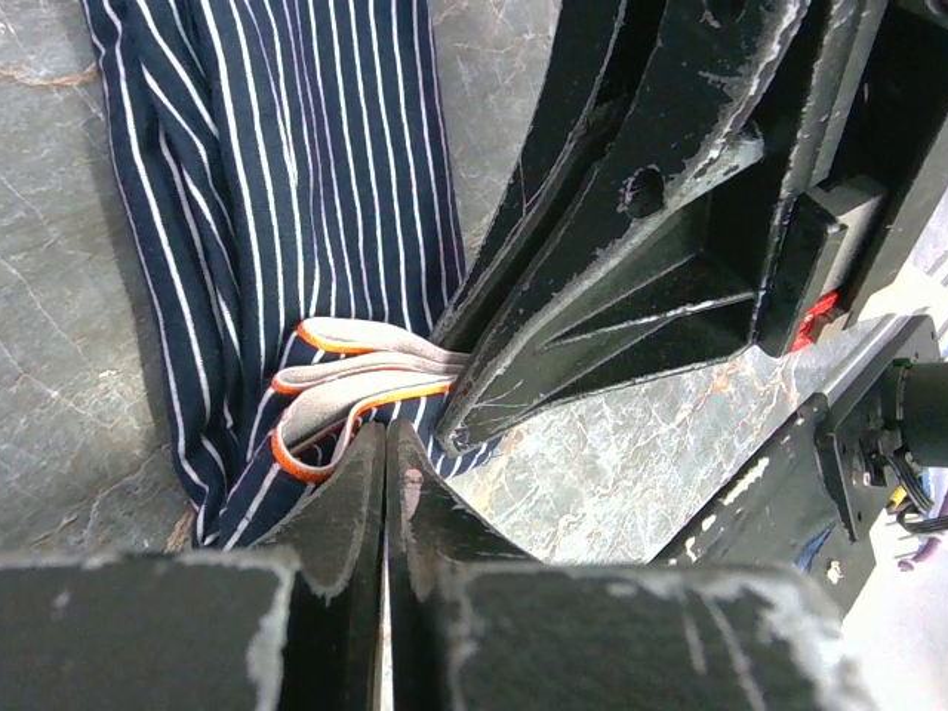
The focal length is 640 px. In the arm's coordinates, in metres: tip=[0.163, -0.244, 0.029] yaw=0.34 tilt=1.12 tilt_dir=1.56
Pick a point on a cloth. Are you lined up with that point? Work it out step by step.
Cloth: pixel (277, 134)
Spot straight below the gripper: (338, 437)
Gap right in the picture ≈ -0.028 m
Gap up in the picture ≈ 0.069 m
Picture right, in the arm's axes = (cos(yaw), sin(yaw)) = (cos(0.34), sin(0.34)) = (0.943, 0.333)
Picture up, in the arm's axes = (-sin(yaw), cos(yaw)) = (-0.333, 0.943)
Move = gap right * picture right + gap up * picture up = -0.028 * (0.943, 0.333) + 0.069 * (-0.333, 0.943) = (-0.049, 0.056) m
Target = tip + move = (0.163, -0.244) + (-0.049, 0.056) = (0.114, -0.188) m
Distance to move = sqrt((-0.049)^2 + 0.056^2) = 0.074 m
Lined up (within 0.02 m)? 0.074 >= 0.02, so no
